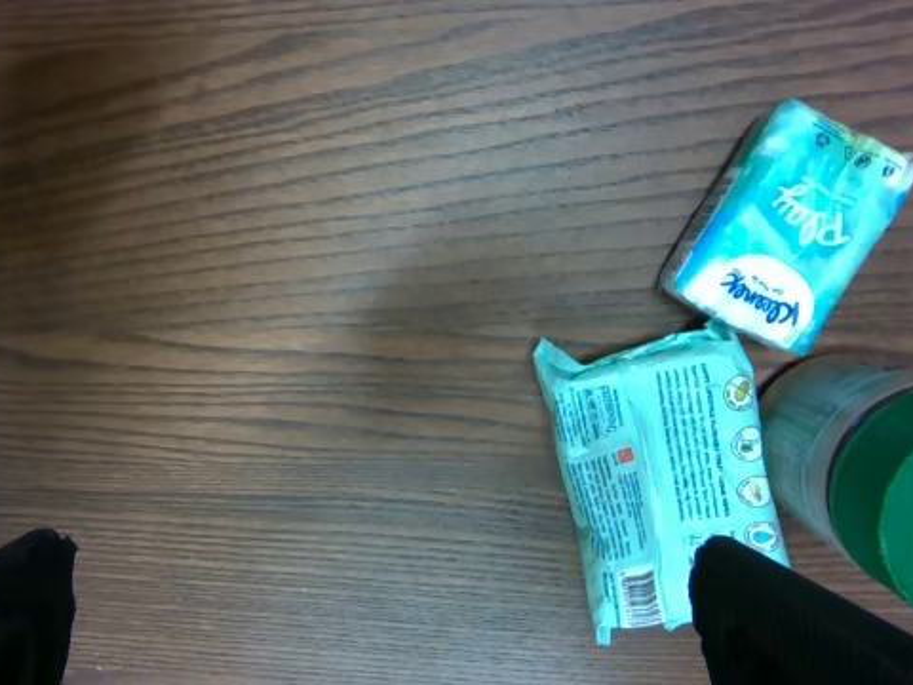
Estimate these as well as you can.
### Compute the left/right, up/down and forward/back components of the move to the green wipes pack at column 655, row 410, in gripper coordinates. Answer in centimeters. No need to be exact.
Right by 9 cm, down by 4 cm and forward by 12 cm.

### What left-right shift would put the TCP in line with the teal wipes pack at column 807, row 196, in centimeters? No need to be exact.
Right by 14 cm.

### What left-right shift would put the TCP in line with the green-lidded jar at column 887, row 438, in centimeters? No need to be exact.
Right by 13 cm.

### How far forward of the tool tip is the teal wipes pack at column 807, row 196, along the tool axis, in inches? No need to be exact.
Approx. 5 in.

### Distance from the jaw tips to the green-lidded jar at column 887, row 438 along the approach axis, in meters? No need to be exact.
Approx. 0.07 m.

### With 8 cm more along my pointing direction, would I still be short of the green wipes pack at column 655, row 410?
Yes.

